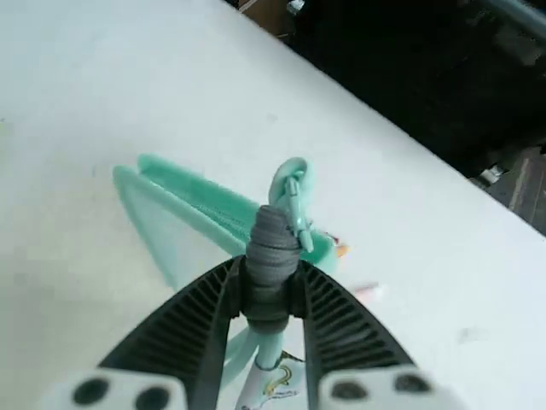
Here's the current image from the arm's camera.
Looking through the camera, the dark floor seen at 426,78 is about 62.6 centimeters away.
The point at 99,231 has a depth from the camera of 35.7 centimeters.
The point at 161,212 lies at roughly 38.5 centimeters from the camera.
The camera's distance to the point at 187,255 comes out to 37.2 centimeters.
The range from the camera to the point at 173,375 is 8.0 centimeters.
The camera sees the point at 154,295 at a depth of 34.8 centimeters.
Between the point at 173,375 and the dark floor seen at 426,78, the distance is 65.0 centimeters.
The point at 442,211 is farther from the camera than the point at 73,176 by 11.7 centimeters.
